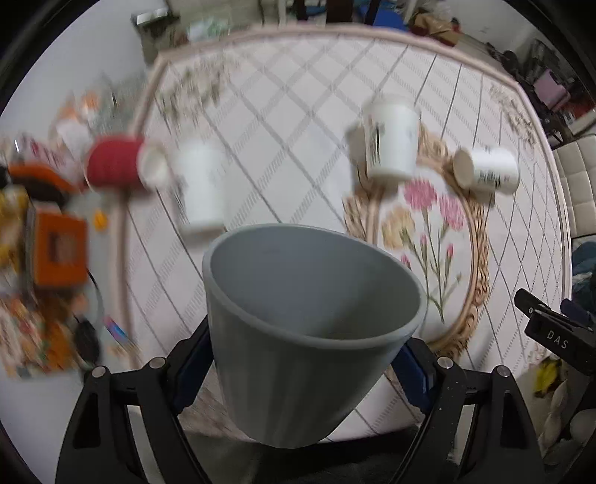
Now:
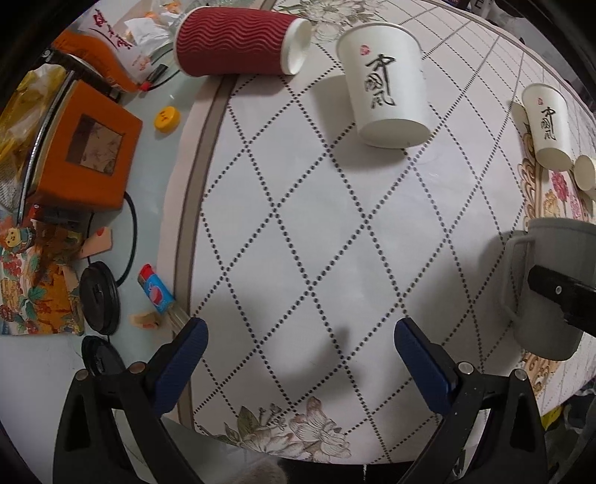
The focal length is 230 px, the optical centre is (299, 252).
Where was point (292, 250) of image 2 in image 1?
[171, 301]
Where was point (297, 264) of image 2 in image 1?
[174, 309]
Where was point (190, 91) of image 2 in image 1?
[108, 195]
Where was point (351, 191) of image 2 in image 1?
[193, 262]
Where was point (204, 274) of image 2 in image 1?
[136, 319]
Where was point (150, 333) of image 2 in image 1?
[118, 357]
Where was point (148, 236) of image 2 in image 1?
[106, 299]
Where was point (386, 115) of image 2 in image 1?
[184, 225]
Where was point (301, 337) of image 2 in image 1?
hidden
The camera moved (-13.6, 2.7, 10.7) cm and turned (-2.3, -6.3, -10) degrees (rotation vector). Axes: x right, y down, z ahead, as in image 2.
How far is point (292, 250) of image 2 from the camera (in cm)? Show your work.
In image 1: (171, 301)
Lens distortion: too large to triangulate
Depth ≈ 16.4 cm
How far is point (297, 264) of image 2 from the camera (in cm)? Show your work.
In image 1: (174, 309)
Lens distortion: too large to triangulate
Depth ≈ 16.4 cm
